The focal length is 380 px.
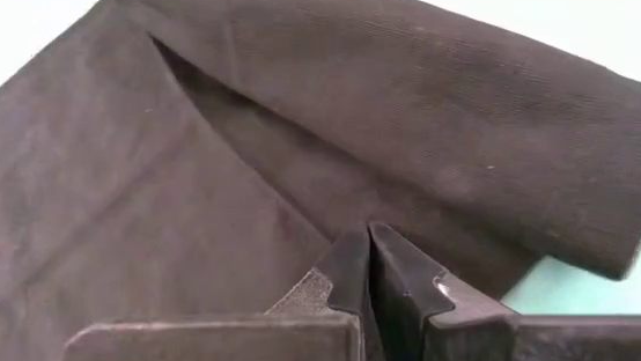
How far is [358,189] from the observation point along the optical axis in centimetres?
12.8

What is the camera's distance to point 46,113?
0.681 ft

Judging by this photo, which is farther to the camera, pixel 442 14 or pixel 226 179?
pixel 226 179

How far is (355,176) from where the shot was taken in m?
0.130

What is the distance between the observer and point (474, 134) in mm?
105

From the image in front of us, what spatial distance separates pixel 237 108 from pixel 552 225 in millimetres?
122

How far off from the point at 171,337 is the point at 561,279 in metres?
0.106

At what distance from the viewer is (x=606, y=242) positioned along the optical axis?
8.9cm

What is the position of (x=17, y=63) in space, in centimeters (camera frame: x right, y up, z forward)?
(-18.6, 7.2, 23.2)

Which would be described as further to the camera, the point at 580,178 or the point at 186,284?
the point at 186,284

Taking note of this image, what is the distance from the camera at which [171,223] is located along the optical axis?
15.4 centimetres

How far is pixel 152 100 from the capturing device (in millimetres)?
182

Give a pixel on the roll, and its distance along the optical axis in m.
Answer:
[444,102], 0.108 m

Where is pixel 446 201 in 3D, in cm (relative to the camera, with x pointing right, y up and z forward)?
(3.7, -0.6, 11.0)

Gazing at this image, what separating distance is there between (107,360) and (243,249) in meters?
0.102

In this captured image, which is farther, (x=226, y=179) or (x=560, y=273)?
(x=226, y=179)

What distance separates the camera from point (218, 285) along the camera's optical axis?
0.450 feet

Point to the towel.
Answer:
[248, 230]

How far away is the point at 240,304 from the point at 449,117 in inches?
3.68
